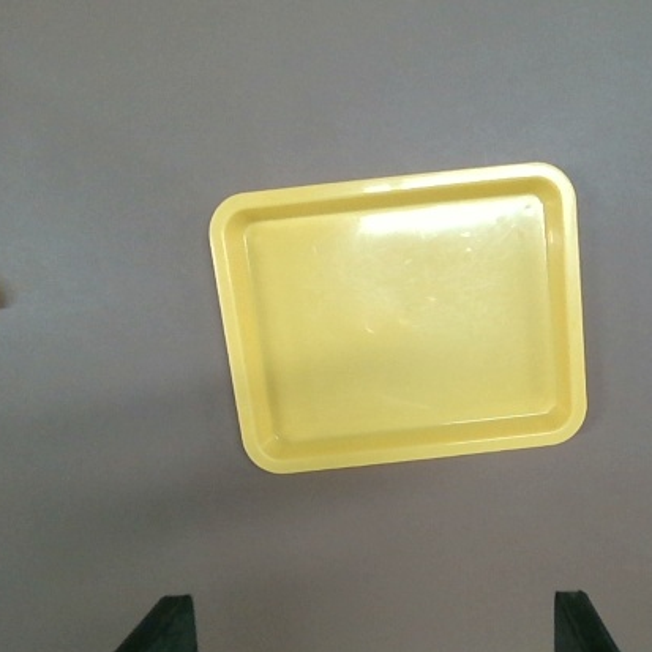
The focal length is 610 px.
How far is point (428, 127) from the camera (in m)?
0.56
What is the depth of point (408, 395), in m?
0.61
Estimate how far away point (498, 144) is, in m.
0.56
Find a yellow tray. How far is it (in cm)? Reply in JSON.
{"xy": [403, 308], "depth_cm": 59.2}
